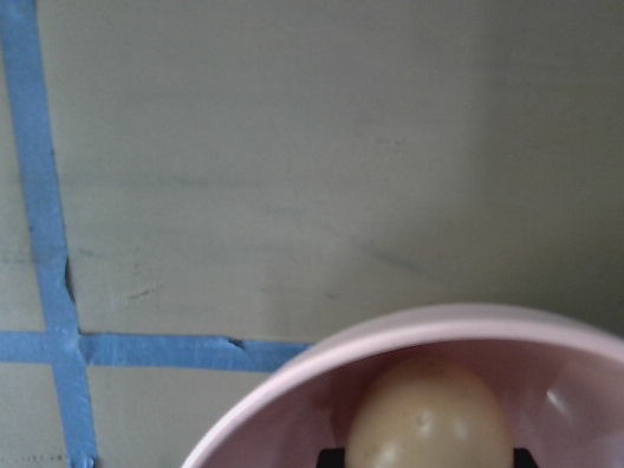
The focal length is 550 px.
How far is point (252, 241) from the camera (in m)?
0.146
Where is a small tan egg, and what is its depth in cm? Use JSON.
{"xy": [428, 454], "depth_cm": 12.1}
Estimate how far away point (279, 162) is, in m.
0.140
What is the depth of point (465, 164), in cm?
13.8
